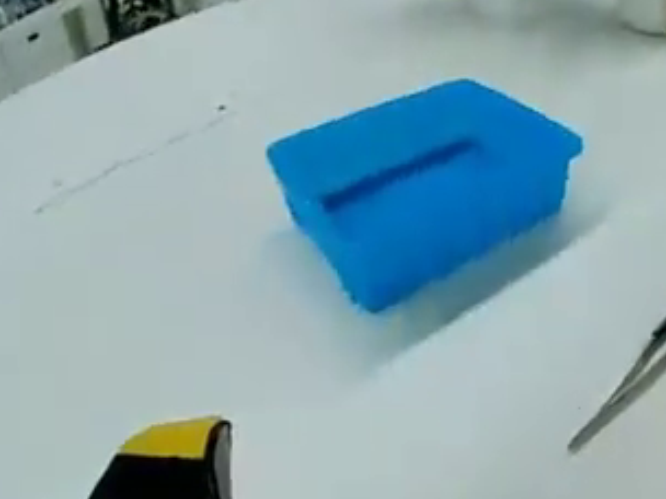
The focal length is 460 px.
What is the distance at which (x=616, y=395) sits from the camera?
193 millimetres

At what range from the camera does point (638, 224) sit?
26.9cm

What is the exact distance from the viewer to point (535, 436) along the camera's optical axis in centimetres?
19.2

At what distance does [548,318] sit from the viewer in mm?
236

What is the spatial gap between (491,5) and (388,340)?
60.5 centimetres

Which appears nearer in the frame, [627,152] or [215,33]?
[627,152]

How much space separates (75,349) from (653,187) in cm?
44.8

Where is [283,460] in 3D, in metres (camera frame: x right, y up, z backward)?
(-0.030, -0.104, -0.213)

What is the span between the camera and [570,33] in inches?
21.01

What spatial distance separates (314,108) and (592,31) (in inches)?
16.86

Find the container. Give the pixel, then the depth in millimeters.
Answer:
(423,189), 330 millimeters

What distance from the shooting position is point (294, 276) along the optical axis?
11.76 inches

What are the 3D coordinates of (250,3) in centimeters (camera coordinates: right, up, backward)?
(-20.7, 51.6, -89.2)

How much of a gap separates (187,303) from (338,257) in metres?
0.12

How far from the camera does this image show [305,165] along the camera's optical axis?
0.31 metres

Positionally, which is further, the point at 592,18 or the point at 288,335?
the point at 592,18

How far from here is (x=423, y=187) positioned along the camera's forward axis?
1.086 ft
